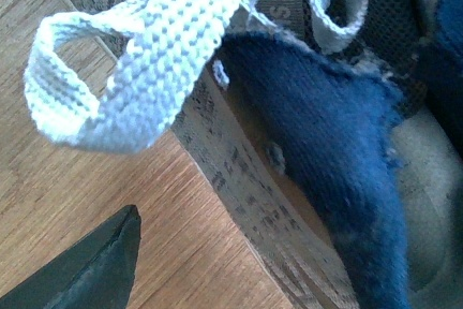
- Looking at the wrist camera feed, what's the up/down separation between the sneaker @ (277,6) and the gripper's pointing line?
- 52 mm up
- Lateral offset, tool tip to the sneaker @ (277,6)?
- 9 mm to the left
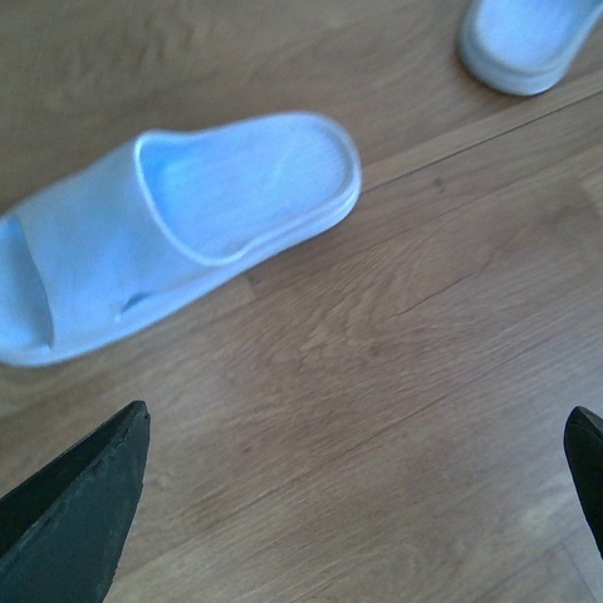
- Lateral offset, tool tip to the pale slide sandal @ (117,245)?
- 114 mm to the left
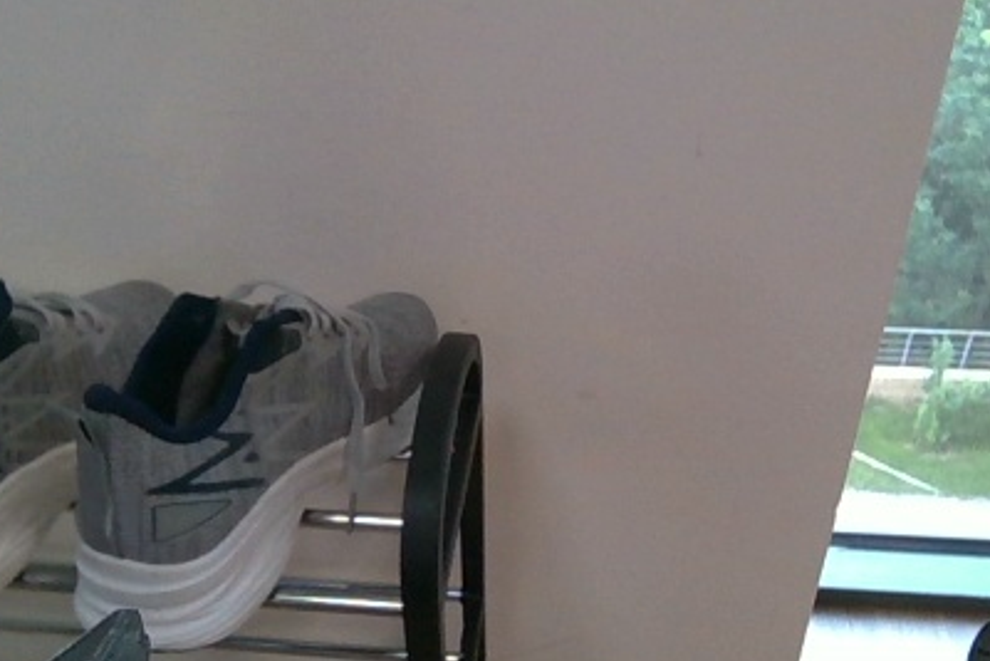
- Lateral offset, tool tip to the sneaker @ (261,402)?
- 101 mm to the left
